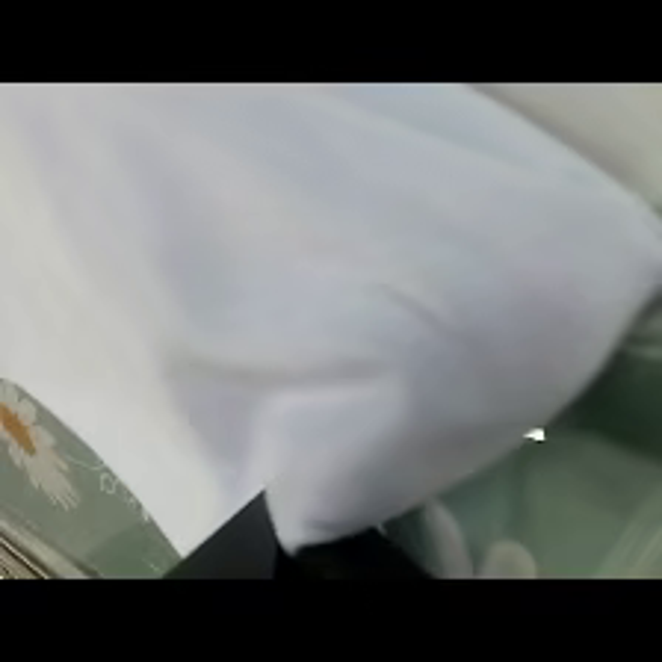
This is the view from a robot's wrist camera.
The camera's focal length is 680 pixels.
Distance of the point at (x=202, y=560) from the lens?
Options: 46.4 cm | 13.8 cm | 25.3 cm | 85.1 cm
13.8 cm

